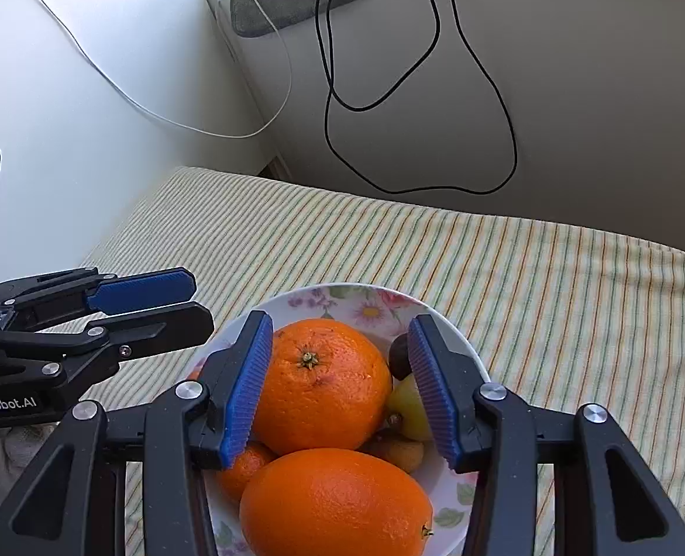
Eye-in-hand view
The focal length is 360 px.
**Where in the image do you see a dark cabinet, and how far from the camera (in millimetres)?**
Not in frame.

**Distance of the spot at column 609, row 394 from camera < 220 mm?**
Yep.

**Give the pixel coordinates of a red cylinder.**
No red cylinder in view.

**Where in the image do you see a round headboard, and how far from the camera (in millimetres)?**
Not found.

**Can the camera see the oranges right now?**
Yep.

